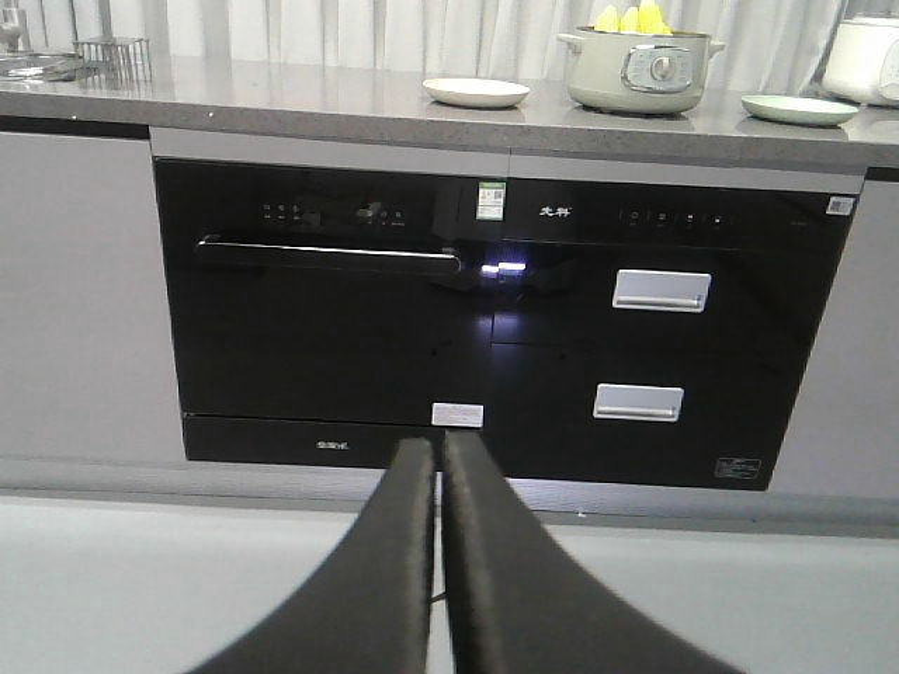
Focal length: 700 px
### Quick question, how long is the black oven in feet? Number only.
4

### Based on this photo, what's the distance between the white plate at pixel x=451, y=90 and the black oven at pixel x=620, y=330 in feet? Number only.
2

